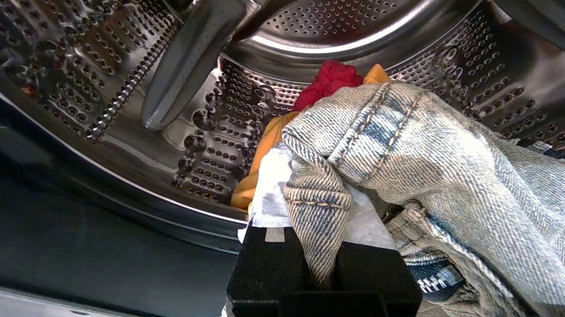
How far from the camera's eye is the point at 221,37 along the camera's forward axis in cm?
56.5

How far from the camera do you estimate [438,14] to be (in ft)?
1.662

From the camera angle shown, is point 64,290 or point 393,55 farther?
point 393,55

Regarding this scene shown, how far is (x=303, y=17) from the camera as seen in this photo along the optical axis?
1.949 ft

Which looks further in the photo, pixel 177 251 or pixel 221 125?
pixel 221 125

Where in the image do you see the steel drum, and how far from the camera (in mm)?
[334,25], 592 mm

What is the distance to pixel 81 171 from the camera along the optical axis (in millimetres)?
236

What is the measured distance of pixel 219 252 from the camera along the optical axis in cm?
25.4

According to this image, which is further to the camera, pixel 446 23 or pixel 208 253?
pixel 446 23

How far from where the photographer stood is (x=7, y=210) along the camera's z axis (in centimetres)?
19.0

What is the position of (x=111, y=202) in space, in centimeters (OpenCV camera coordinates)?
(-14.0, 3.6, 24.0)

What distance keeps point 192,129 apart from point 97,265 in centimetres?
26.7

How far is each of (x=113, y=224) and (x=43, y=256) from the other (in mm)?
48

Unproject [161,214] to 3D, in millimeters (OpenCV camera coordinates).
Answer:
(-105, 48, 257)

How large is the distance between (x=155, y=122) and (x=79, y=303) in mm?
267

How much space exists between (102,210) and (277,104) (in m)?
0.380

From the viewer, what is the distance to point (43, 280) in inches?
7.53

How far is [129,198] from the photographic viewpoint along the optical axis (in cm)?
24.9
